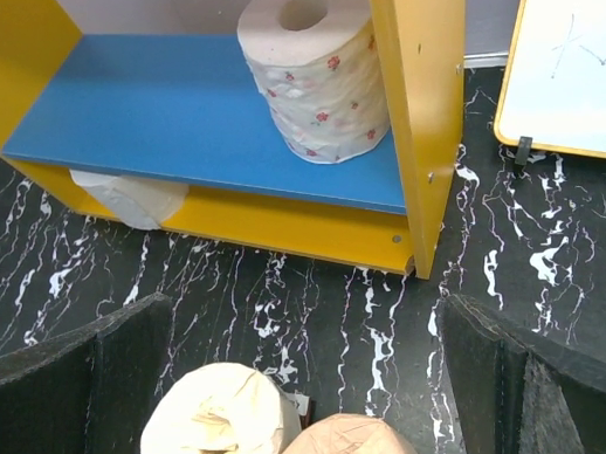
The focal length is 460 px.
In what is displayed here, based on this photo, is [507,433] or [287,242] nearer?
[507,433]

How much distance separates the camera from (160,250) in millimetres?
609

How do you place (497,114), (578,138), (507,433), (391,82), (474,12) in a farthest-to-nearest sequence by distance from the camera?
(474,12) > (497,114) > (578,138) > (391,82) > (507,433)

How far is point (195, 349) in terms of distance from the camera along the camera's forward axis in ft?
1.72

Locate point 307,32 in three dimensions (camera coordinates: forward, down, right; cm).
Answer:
(33.2, -13.7, 0.3)

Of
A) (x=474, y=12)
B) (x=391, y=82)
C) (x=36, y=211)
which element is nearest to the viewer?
(x=391, y=82)

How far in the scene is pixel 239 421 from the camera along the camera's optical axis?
1.105 ft

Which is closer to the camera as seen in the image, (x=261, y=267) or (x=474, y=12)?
(x=261, y=267)

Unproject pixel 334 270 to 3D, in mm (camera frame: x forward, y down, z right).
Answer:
(523, 50, 36)

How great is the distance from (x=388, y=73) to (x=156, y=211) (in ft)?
1.36

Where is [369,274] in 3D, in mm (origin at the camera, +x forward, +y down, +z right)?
(508, 53, 74)

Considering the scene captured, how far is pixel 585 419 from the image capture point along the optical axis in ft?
0.21

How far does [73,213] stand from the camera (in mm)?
691

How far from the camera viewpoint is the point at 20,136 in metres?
0.57

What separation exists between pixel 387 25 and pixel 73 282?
55.6cm

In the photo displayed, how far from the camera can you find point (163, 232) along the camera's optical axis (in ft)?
2.05

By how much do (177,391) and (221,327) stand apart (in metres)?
0.17

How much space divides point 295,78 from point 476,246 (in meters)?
0.28

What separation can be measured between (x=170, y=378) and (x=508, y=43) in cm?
59.4

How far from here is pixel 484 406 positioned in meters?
0.10

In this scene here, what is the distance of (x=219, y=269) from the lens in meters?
0.57

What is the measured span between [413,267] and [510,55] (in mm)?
258

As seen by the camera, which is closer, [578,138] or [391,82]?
[391,82]
